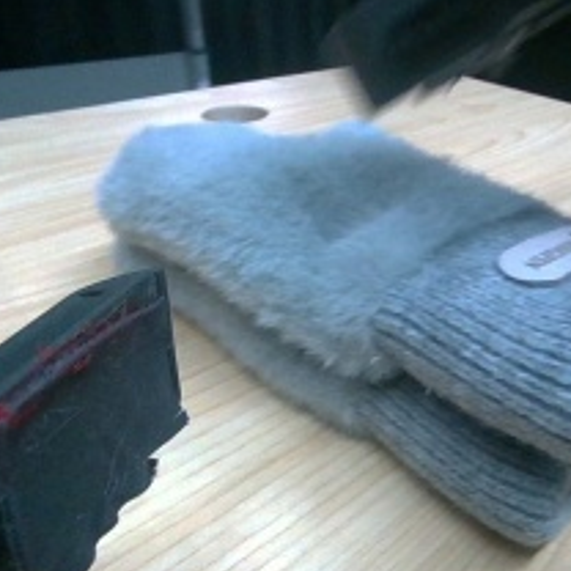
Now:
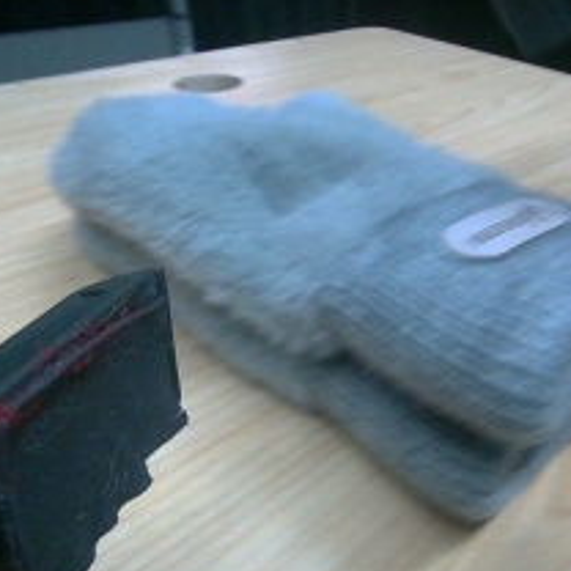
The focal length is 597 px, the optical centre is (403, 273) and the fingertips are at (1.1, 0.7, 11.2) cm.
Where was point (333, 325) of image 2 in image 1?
[388, 348]
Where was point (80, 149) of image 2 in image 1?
[132, 175]
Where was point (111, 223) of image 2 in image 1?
[160, 248]
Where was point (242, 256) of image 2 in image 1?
[295, 280]
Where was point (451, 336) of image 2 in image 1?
[512, 359]
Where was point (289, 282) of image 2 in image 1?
[345, 305]
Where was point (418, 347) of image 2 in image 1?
[479, 370]
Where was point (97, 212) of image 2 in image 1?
[146, 237]
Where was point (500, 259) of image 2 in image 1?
[558, 284]
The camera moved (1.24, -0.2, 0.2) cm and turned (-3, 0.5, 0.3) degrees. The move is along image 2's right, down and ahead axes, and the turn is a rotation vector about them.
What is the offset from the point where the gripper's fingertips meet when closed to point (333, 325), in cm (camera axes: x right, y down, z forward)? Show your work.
Match in image 1: (388, 348)
Lens distortion: small
With the camera's turn undone = (388, 348) rotated by (3, -0.5, -0.3) degrees = (383, 317)
Parallax in x = 383 − 333 = 50 px
Pixels from centre = 383 − 403 = -20 px
Depth = (focal length × move right − pixels from centre × move ahead) ÷ parallax = (597 × 1.24 − (-20) × 0.2) ÷ 50 = (740.28 − (-4)) ÷ 50 = 744.28 ÷ 50 = 14.9 cm
Right of the camera = (x − centre x) × depth ÷ focal length = (333 − 403) × 14.9 ÷ 597 = -1.7 cm
Down from the camera = (y − centre y) × depth ÷ focal length = (325 − 273) × 14.9 ÷ 597 = 1.3 cm
From the fingertips = (right, down, depth) − fingertips = (-1.7, 1.3, 14.9) − (1.1, 0.7, 11.2) = (-2.8, 0.6, 3.7) cm
Would closing now pinch that exact spot? no
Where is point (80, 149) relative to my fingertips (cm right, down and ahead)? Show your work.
Match in image 1: (132, 175)
Lens distortion: small
With the camera's turn undone = (132, 175) rotated by (3, -0.5, -0.3) degrees = (122, 144)
Parallax in x = 122 − 80 = 42 px
Pixels from centre = 122 − 403 = -281 px
Depth = (focal length × move right − pixels from centre × move ahead) ÷ parallax = (597 × 1.24 − (-281) × 0.2) ÷ 42 = (740.28 − (-56.2)) ÷ 42 = 796.48 ÷ 42 = 19.0 cm
Right of the camera = (x − centre x) × depth ÷ focal length = (80 − 403) × 19.0 ÷ 597 = -10.3 cm
Down from the camera = (y − centre y) × depth ÷ focal length = (149 − 273) × 19.0 ÷ 597 = -3.9 cm
From the fingertips = (right, down, depth) − fingertips = (-10.3, -3.9, 19.0) − (1.1, 0.7, 11.2) = (-11.4, -4.6, 7.8) cm
Would closing now pinch that exact spot? no
